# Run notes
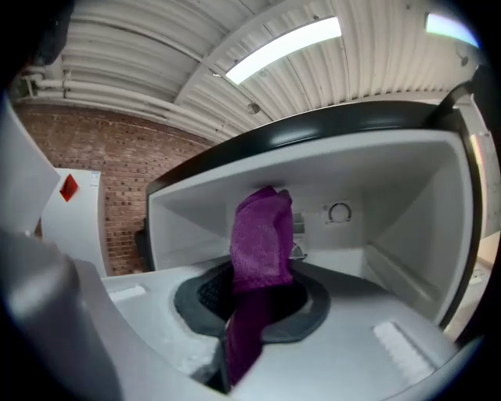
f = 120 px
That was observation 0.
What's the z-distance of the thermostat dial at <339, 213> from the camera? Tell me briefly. 8.0 in or so.
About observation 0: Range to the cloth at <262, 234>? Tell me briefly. 3.3 in or so.
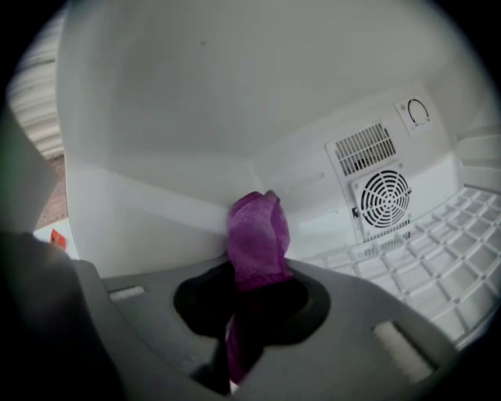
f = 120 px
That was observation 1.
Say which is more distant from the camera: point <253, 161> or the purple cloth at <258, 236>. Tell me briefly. The more distant is point <253, 161>.
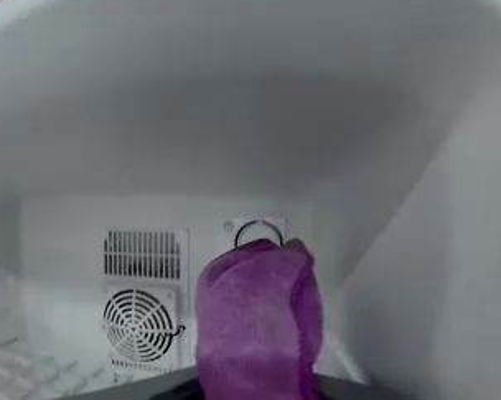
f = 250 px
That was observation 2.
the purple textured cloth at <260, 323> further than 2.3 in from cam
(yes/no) yes
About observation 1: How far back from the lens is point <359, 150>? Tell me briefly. Roughly 4.5 in from the viewpoint.
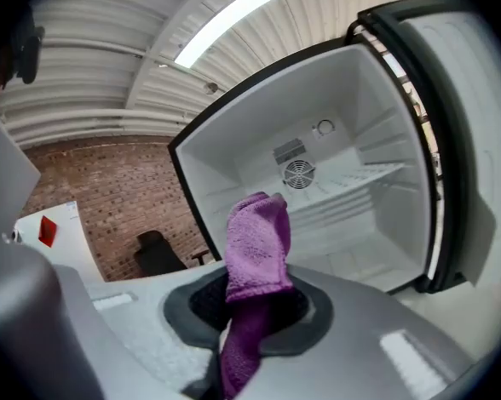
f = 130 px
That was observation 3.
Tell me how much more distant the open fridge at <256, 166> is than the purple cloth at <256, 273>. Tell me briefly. 12.1 in more distance.
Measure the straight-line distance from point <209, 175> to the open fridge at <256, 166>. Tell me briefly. Approximately 6.1 in.
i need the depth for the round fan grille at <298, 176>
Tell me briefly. The camera is 12.6 in from the round fan grille at <298, 176>.
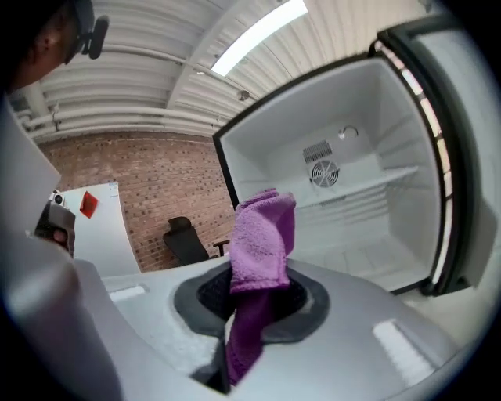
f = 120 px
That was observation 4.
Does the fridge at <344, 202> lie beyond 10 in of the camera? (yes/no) yes
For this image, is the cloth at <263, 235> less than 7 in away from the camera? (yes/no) yes
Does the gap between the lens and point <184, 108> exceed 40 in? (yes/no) yes
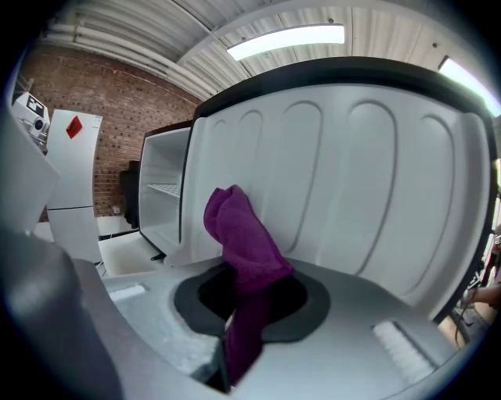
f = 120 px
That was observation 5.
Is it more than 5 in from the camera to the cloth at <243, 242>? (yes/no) no
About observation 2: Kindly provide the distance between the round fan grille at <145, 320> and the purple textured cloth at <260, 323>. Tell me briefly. ~7.2 in
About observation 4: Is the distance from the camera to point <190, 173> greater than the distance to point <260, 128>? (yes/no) yes
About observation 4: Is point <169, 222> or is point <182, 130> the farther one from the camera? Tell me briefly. The more distant is point <182, 130>.
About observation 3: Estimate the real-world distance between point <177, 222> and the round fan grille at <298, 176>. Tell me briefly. Roughly 66.4 in in a straight line.
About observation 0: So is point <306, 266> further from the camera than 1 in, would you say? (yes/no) yes
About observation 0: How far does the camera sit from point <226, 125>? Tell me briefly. Close to 83.4 in.
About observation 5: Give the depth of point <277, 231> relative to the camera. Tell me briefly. It's 4.0 in away.
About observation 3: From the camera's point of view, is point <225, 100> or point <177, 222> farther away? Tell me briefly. My answer is point <177, 222>.
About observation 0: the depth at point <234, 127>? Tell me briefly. Approximately 86.6 in.
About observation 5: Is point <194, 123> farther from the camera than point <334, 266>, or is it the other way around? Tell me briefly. Point <194, 123>, it's more distant.
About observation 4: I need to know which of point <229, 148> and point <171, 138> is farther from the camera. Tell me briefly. Point <171, 138> sits farther back.
